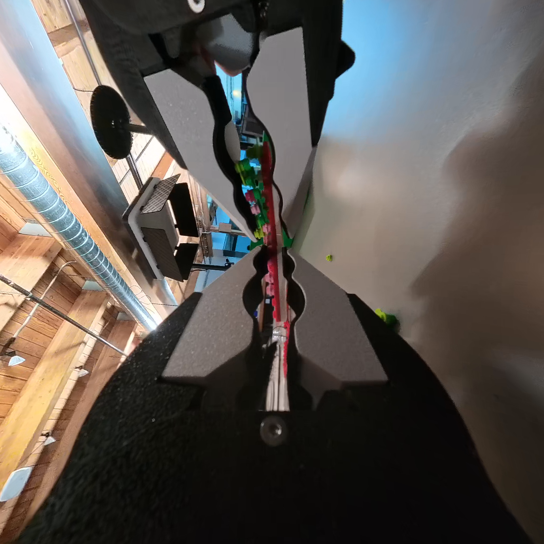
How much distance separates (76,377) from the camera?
3605 millimetres

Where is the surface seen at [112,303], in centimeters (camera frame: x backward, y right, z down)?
(-431.8, -302.1, 59.2)

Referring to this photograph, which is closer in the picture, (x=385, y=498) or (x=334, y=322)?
(x=385, y=498)

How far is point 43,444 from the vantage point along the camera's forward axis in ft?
9.891

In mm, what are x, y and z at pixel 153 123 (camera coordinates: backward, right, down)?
(-108, -56, -70)

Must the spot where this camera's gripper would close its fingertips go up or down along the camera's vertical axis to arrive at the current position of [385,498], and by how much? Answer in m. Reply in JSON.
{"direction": "down", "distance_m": 0.056}

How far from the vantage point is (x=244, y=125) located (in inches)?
68.33

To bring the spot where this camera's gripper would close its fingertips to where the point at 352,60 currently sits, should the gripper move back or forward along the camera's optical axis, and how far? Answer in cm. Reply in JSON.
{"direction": "back", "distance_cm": 4.8}

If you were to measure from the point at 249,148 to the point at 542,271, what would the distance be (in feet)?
0.465

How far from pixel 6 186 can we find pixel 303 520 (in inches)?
106.64

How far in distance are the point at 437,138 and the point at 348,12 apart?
36.1 centimetres

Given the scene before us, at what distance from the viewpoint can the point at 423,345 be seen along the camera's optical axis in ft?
0.370

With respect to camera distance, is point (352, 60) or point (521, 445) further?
point (352, 60)

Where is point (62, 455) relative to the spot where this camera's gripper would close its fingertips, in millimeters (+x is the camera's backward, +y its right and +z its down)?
(-3194, -3072, 2705)

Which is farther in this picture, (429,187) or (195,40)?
(429,187)

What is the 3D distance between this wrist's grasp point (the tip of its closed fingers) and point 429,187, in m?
0.094

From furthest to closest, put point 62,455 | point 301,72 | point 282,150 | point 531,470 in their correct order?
1. point 62,455
2. point 282,150
3. point 301,72
4. point 531,470

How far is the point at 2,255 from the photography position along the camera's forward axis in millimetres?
2315

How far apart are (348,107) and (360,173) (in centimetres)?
11.7

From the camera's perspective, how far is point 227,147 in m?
0.132

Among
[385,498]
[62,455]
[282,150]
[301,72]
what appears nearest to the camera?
[385,498]

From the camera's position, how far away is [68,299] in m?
3.262

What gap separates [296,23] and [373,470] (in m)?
0.133

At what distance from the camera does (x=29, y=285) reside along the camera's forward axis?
2.263m

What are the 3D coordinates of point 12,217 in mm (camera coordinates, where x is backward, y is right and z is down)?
(-2404, -2729, -577)

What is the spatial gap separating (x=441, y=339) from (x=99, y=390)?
5185 millimetres

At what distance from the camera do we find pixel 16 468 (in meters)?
2.375
